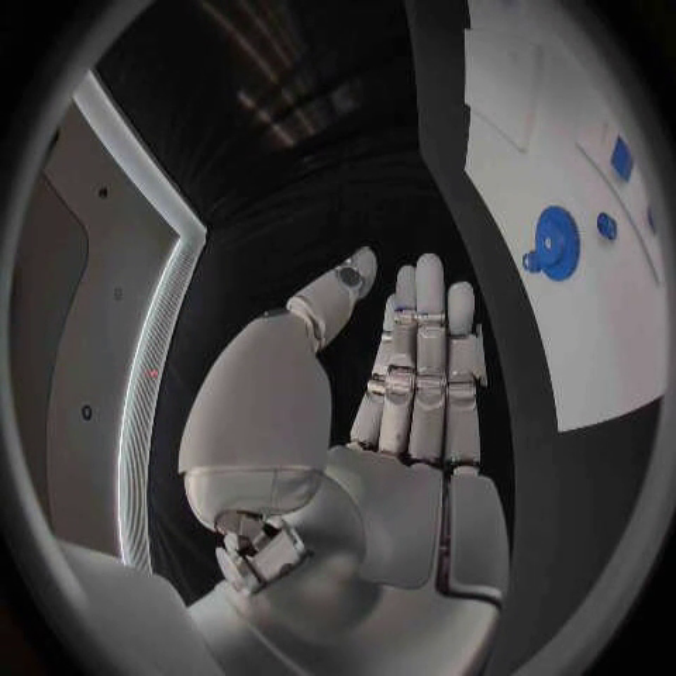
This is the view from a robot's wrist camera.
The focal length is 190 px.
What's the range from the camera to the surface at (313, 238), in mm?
Maybe 957 mm.
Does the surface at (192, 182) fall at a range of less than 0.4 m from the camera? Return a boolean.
False
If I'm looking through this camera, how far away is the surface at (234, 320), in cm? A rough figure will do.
Somewhere near 98 cm.
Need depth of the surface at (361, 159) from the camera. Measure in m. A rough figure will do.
It's 1.04 m away.
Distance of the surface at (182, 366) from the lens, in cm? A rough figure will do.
I'd estimate 103 cm.
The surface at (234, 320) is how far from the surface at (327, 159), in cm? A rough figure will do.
roughly 102 cm
